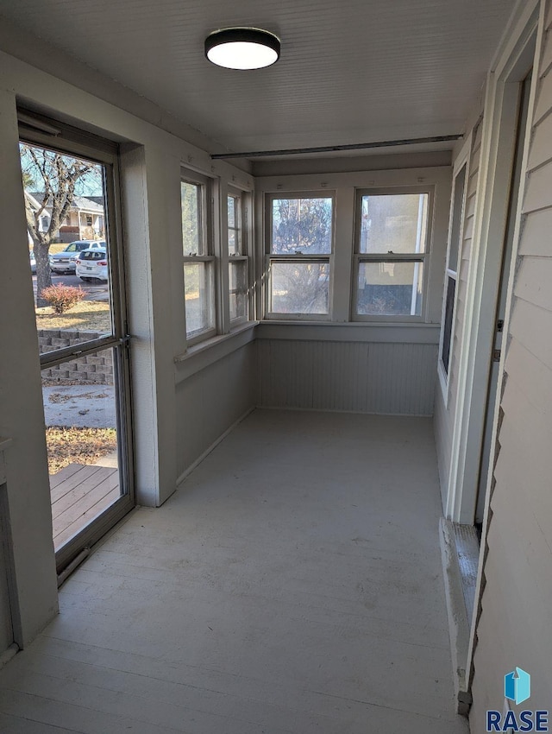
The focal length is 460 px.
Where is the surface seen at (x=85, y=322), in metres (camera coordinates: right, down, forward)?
(-0.98, -0.23, 2.39)

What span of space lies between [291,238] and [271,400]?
167 centimetres

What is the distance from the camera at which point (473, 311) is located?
91.4 inches

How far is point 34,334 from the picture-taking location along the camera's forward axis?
1842 mm

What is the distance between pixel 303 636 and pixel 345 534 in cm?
80

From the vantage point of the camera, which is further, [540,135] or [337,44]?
[337,44]

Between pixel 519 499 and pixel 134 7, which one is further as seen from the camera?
pixel 134 7

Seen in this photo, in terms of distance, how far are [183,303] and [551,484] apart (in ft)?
8.50

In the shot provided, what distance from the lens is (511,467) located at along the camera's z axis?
1240mm

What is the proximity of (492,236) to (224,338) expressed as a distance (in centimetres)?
217

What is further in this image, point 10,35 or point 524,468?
point 10,35

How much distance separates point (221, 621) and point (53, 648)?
0.67 meters

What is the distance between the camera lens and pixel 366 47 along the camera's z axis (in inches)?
74.9

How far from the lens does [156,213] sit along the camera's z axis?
8.76 ft

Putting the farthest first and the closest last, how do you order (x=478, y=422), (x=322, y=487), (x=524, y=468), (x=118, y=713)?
(x=322, y=487)
(x=478, y=422)
(x=118, y=713)
(x=524, y=468)

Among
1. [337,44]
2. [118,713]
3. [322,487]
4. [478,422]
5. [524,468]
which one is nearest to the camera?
[524,468]

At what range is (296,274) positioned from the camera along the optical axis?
4656 mm

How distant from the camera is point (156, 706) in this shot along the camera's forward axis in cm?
161

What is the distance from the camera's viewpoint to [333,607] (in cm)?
207

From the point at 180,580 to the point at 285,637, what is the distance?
61 cm

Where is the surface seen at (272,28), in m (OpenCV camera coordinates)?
(-0.01, -1.27, 1.74)

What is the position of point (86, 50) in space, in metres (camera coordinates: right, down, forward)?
(-0.80, -1.33, 1.95)

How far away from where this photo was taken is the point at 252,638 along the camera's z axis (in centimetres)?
190
